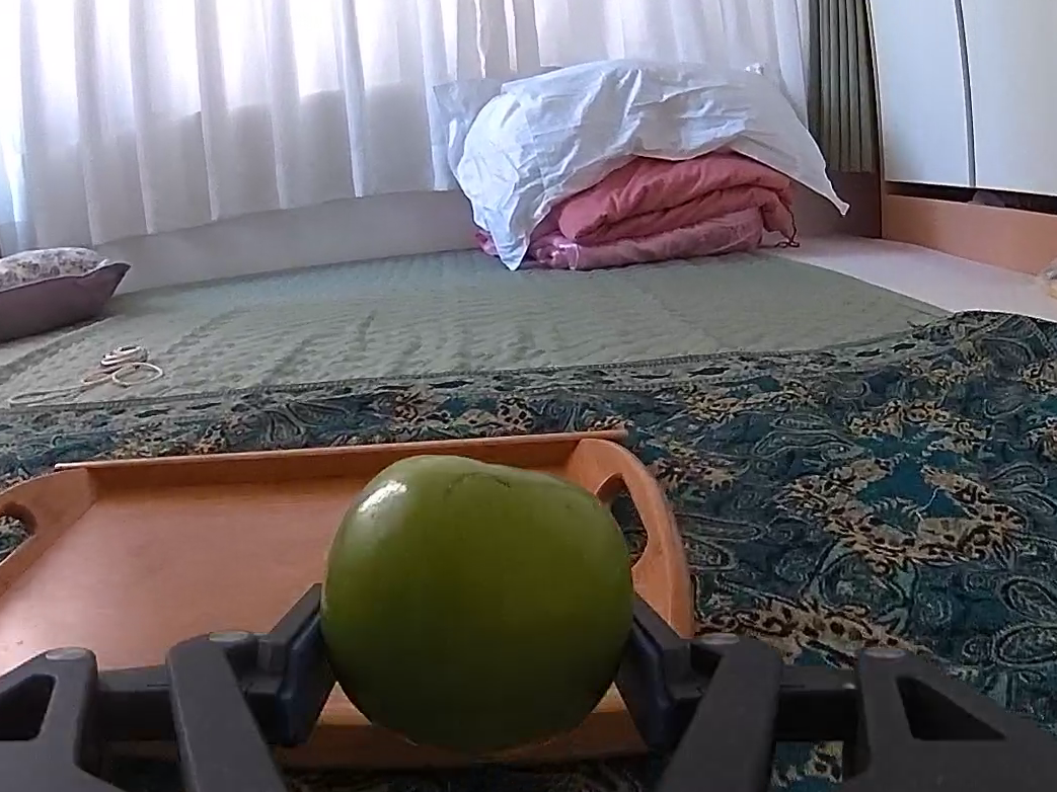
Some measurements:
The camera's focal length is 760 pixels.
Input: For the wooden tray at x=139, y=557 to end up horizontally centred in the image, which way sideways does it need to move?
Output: Right.
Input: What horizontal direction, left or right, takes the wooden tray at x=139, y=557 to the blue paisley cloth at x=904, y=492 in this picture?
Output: Right.
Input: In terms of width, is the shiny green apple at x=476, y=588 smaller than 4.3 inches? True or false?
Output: True.
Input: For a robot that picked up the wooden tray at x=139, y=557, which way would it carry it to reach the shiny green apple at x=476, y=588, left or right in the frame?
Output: Right.
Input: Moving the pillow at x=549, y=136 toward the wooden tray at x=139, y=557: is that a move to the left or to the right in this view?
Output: Left.
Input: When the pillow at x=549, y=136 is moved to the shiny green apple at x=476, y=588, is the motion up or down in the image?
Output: Down.
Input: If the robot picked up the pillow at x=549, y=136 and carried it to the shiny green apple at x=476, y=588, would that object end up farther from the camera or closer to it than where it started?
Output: Closer.
